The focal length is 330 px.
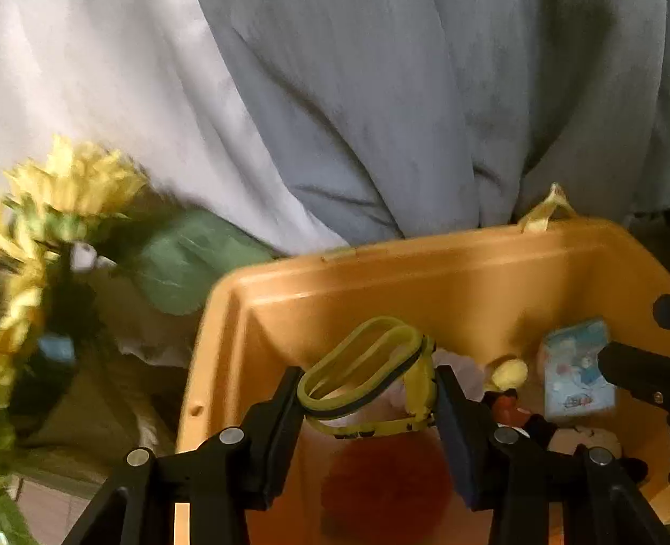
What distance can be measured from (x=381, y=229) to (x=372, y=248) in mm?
103

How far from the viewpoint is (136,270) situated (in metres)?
0.17

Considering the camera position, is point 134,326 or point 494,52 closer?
point 494,52

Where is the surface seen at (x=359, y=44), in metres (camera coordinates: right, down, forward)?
(0.010, -0.124, 0.147)

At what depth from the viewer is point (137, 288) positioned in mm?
168

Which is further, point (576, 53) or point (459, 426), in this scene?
point (576, 53)

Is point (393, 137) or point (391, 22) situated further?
point (393, 137)

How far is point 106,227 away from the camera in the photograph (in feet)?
0.48

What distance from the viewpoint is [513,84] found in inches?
6.70

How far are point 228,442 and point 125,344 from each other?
15.1 centimetres

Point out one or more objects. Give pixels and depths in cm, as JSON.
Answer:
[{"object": "orange plastic bin", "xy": [425, 253], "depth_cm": 19.2}]

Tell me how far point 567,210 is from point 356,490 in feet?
0.75

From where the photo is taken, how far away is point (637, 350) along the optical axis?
84 millimetres

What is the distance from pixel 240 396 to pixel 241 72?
0.23 m

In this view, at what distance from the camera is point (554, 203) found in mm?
178

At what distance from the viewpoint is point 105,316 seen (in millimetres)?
166

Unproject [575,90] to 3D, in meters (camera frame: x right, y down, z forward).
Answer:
(0.154, -0.125, 0.150)

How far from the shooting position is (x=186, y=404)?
12.9cm
